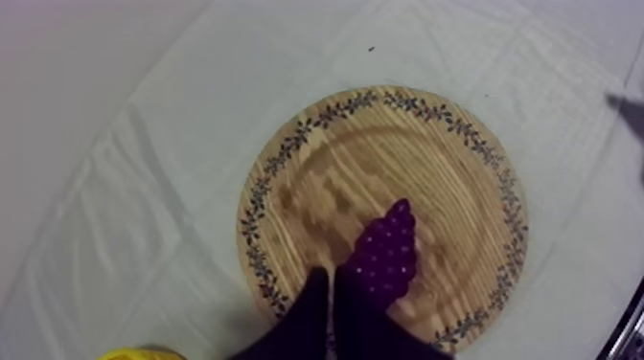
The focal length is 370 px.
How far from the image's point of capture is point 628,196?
0.334 metres

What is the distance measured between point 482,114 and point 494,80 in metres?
0.050

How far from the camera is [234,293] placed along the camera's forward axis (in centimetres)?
44.5

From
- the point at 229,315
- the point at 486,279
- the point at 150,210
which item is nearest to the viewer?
the point at 486,279

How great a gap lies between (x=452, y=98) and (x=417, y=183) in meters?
0.115

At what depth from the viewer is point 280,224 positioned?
1.475 ft

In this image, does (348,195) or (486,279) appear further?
(348,195)

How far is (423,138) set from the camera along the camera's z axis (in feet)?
1.392

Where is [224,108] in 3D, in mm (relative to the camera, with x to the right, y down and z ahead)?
(-137, -106, 507)

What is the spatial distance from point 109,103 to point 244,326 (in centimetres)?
37.7

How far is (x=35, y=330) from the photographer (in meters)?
0.516

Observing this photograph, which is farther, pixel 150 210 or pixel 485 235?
pixel 150 210

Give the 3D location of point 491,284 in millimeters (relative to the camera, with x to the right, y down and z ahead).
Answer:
(184, 111, 362)

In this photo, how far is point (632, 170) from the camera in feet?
1.105

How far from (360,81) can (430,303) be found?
28.2 centimetres

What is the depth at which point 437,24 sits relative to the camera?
44.9cm

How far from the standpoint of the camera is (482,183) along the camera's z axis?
1.271 ft

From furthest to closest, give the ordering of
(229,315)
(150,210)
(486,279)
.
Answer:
(150,210) → (229,315) → (486,279)

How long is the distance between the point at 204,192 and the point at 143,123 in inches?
6.54

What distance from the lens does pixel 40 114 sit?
1.367 feet

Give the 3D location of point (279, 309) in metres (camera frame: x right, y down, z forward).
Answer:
(-0.051, 0.152, 0.425)

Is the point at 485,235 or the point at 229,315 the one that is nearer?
the point at 485,235

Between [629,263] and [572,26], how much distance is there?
0.322 metres
